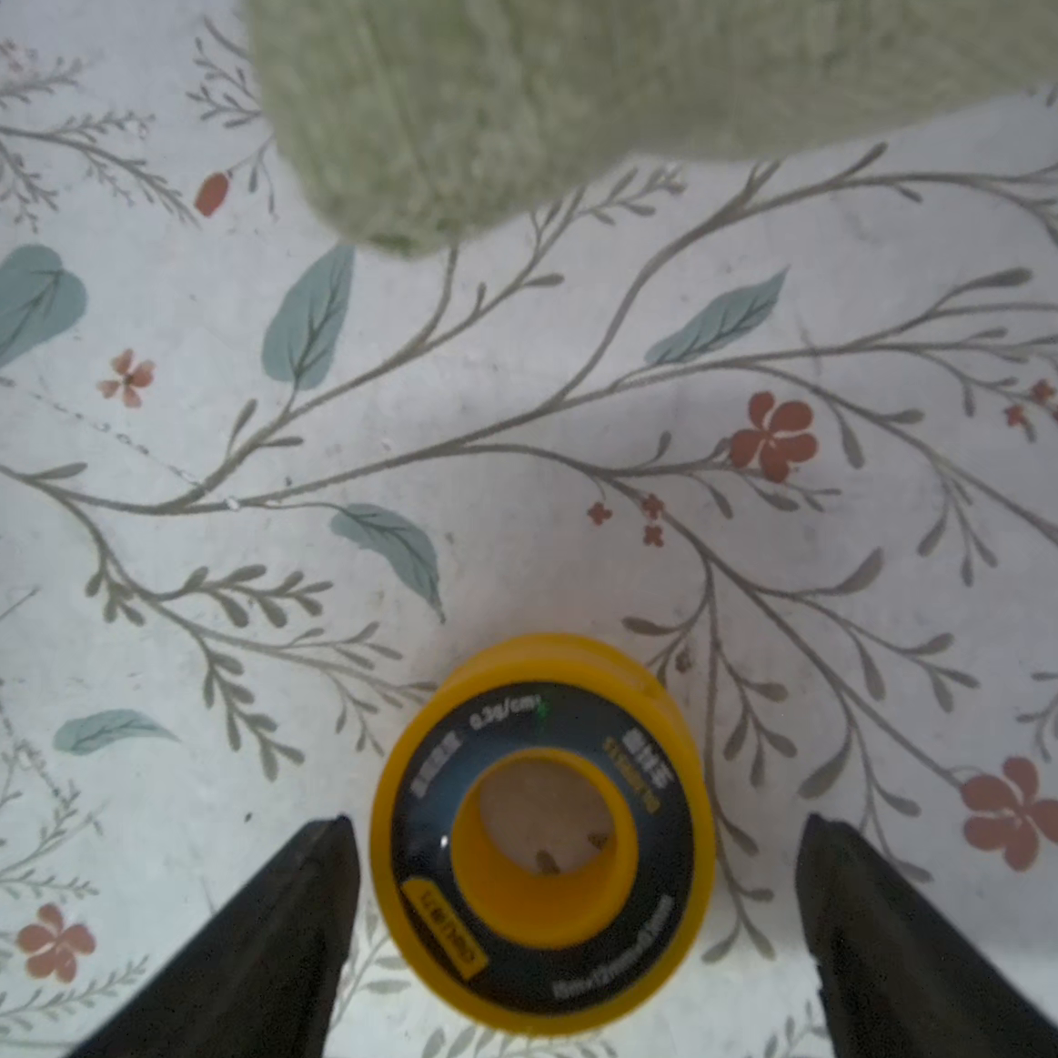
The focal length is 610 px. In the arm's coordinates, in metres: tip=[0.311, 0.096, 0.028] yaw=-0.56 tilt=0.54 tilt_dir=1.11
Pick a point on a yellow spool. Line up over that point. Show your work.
Yellow spool: pixel (542, 953)
Spot straight below the gripper: (583, 816)
Error right in the image ≈ -0.006 m
Error up in the image ≈ -0.013 m
Image right, in the arm's axes = (cos(yaw), sin(yaw)) = (cos(-0.56), sin(-0.56)) = (0.847, -0.531)
Image up, in the arm's axes = (-sin(yaw), cos(yaw)) = (0.531, 0.847)
Move = error right × image right + error up × image up = -0.006 × (0.847, -0.531) + (-0.013) × (0.531, 0.847) = (-0.012, -0.008) m
Target = tip + move = (0.311, 0.096) + (-0.012, -0.008) = (0.299, 0.088) m
Distance to move = √((-0.012)² + (-0.008)²) = 0.014 m
Lined up before moving (within 0.02 m)? 0.014 < 0.02, so yes
